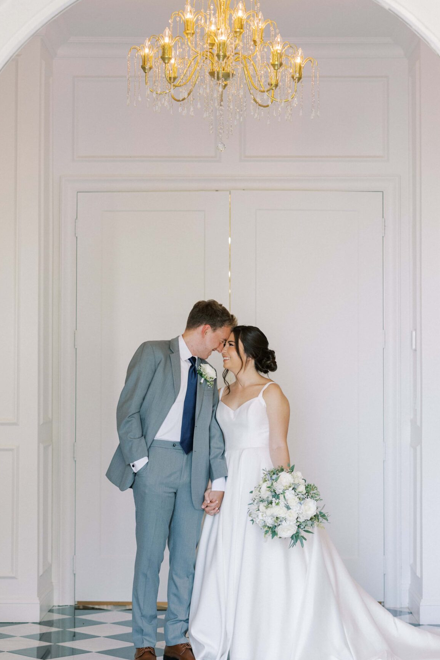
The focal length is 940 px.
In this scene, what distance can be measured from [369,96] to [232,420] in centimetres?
248

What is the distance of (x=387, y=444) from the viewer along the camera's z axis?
6029mm

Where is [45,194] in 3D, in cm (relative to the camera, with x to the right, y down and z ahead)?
(-109, -85, 587)

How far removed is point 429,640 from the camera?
4.76 metres

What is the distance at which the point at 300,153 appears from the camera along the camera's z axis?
19.9 ft

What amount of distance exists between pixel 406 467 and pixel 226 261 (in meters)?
1.76

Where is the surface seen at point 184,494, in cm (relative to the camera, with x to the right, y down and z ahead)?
(-18, 84, 476)

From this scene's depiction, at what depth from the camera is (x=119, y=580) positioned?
5999 millimetres

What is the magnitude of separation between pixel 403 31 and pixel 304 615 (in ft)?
11.7

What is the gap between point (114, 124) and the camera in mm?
6106

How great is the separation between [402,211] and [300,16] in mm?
1370

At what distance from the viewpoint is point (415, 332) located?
5.75 metres

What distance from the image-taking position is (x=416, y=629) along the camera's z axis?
4828 millimetres

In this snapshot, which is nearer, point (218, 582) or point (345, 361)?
point (218, 582)

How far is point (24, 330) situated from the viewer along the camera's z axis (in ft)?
18.6

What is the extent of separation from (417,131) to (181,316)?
6.15 feet

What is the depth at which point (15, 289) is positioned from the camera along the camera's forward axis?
18.7ft

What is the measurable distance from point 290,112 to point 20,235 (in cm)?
190

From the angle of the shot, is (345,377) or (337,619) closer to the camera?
(337,619)

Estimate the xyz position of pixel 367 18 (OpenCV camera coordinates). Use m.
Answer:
(0.90, -1.91, 5.78)
